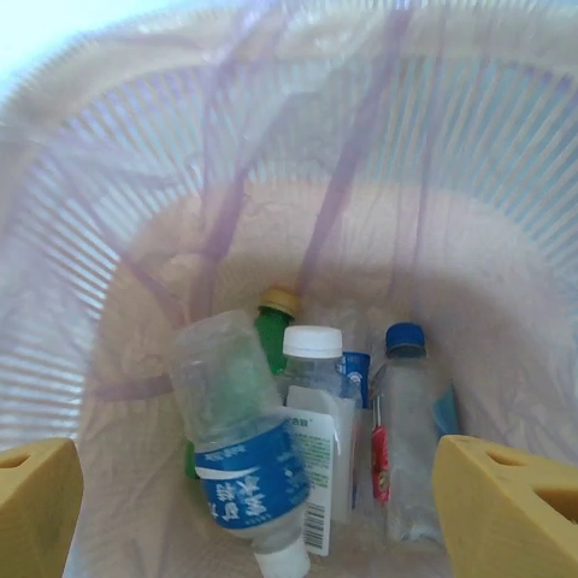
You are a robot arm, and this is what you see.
> Viewed in portrait after a clockwise quarter-turn, does the bin located at (25, 241) lie toward the top or bottom?
Top.
> Which border of the frame, right or left, lies nearest the bin located at (25, 241)?
Left.
